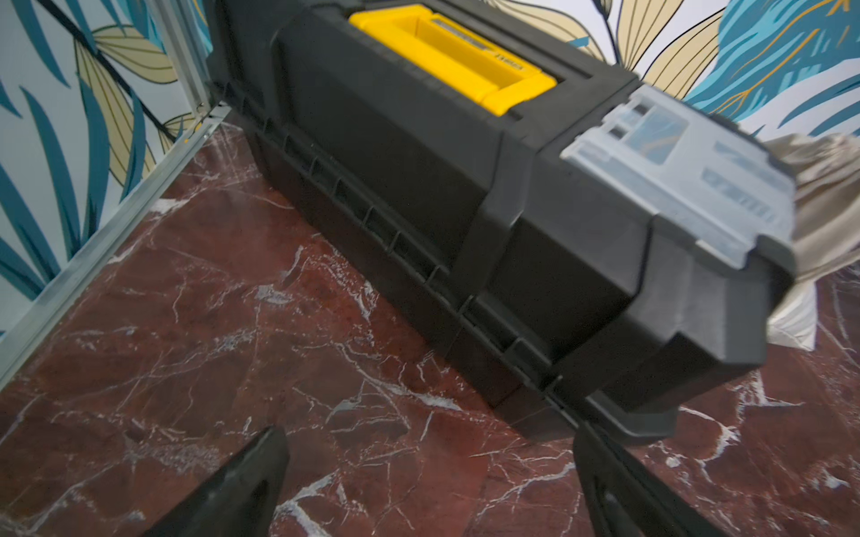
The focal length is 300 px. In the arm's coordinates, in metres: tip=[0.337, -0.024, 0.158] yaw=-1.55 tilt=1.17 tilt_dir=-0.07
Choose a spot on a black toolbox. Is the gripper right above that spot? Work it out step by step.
Black toolbox: pixel (466, 185)
Where the gripper would land: (384, 487)
Error right in the image ≈ 0.013 m
Error up in the image ≈ 0.096 m
Image right, in the arm's axes = (cos(yaw), sin(yaw)) = (cos(-1.55), sin(-1.55)) = (0.021, -1.000)
Image up, in the arm's axes = (-sin(yaw), cos(yaw)) = (1.000, 0.021)
Move = error right × image right + error up × image up = 0.013 × (0.021, -1.000) + 0.096 × (1.000, 0.021) = (0.096, -0.011) m
New position = tip + move = (0.337, -0.024) + (0.096, -0.011) = (0.433, -0.035) m
Distance to move = √(0.096² + (-0.011)²) = 0.097 m
Lined up (within 0.02 m)? 0.097 ≥ 0.02, so no
